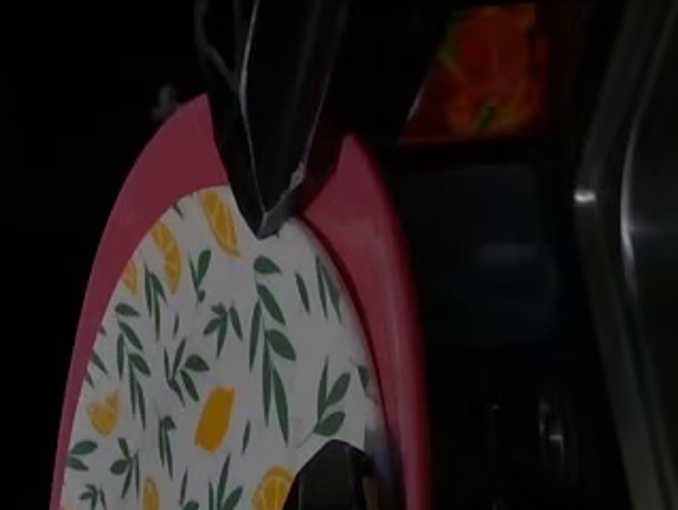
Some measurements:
camera depth of the point at (158, 372) (inches): 8.0
the point at (335, 158) vs the point at (459, 139) farther: point at (459, 139)
straight-line distance the point at (335, 158) to the point at (459, 139) (inches): 20.9
the point at (180, 466)-to-point at (553, 173) depth gap (inches): 19.1
range to the point at (286, 280) (inches): 5.6
the point at (293, 374) z-depth (inches): 5.5
3D distance between the point at (158, 372) and the point at (286, 280) (inches): 2.9
